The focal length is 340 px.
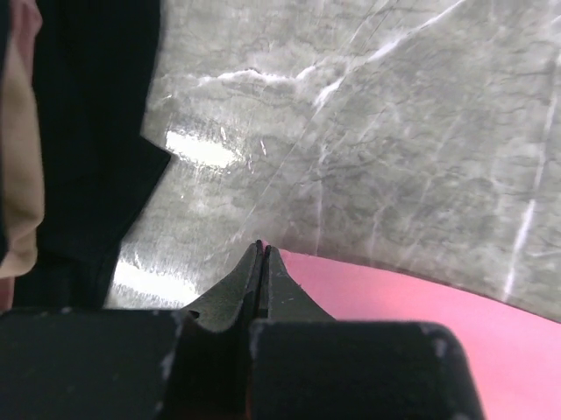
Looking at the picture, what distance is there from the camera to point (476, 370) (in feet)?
0.654

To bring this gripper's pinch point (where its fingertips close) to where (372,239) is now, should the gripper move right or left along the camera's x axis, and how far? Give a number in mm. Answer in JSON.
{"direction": "right", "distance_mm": 60}

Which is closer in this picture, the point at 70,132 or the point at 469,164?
the point at 70,132

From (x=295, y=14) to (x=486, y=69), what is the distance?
0.112m

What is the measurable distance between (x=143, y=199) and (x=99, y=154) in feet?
0.097

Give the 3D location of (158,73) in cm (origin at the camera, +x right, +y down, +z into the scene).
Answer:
(-6.4, -7.3, 17.9)

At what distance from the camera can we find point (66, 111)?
160mm

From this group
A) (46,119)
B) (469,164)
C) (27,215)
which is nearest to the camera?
(27,215)

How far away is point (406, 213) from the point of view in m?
0.198

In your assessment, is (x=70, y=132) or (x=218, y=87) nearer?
(x=70, y=132)

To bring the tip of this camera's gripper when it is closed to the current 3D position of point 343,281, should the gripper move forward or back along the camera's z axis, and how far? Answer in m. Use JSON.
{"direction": "forward", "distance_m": 0.044}

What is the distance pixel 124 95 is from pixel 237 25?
0.227 ft

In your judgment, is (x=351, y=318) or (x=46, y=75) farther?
(x=351, y=318)

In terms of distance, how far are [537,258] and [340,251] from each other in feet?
0.405

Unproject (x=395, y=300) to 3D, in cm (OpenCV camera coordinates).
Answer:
(6.7, 5.1, 19.6)

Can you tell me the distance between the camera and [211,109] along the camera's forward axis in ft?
0.601

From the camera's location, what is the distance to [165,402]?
0.112 ft

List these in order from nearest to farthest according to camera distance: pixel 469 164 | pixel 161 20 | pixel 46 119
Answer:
1. pixel 46 119
2. pixel 161 20
3. pixel 469 164

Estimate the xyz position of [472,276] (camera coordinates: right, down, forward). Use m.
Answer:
(0.117, 0.039, 0.205)

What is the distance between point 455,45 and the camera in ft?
0.622

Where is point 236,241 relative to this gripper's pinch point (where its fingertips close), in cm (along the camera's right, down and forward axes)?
(-1.8, -0.1, 4.3)

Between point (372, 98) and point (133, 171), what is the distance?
0.438ft

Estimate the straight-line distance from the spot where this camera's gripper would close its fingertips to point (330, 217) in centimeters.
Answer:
5.9

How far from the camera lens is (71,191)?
0.162m

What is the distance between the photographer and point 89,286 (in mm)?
178

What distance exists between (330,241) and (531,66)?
15.2 cm

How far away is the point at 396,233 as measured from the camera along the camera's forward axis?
0.652 ft
